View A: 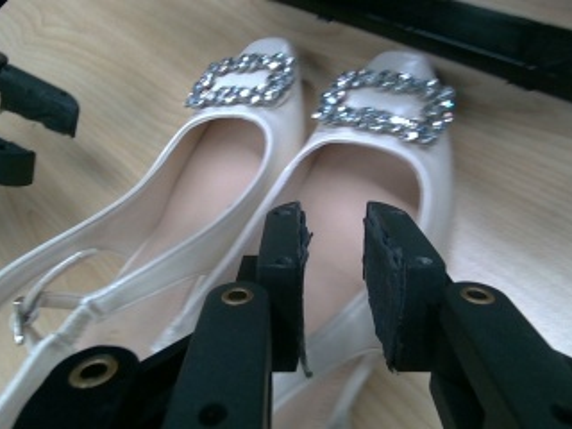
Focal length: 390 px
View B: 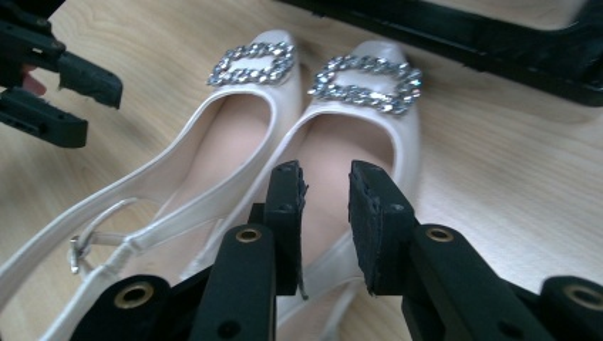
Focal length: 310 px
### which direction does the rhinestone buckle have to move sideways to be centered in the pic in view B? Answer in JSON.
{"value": "left"}

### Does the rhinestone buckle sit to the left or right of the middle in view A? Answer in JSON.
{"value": "right"}

